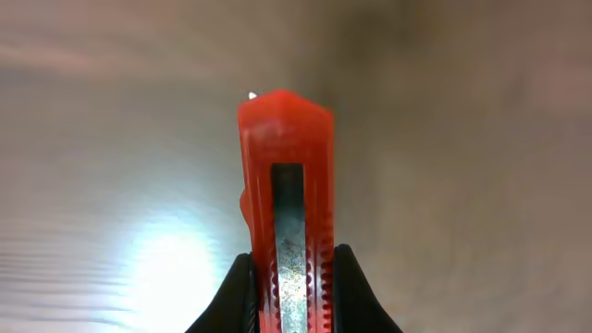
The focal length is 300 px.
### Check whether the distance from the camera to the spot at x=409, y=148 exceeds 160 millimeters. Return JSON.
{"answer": true}

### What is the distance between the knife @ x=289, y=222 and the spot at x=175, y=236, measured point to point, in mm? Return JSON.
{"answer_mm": 159}

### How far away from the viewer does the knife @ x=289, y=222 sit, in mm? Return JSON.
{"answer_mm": 78}

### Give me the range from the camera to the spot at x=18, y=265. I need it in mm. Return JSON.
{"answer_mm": 206}

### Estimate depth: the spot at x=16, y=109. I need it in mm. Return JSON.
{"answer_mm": 198}

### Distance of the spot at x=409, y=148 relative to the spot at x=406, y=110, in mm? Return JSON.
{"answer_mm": 27}

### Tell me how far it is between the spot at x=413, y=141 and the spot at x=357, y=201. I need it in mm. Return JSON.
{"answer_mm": 58}

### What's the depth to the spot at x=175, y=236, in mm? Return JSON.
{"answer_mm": 210}

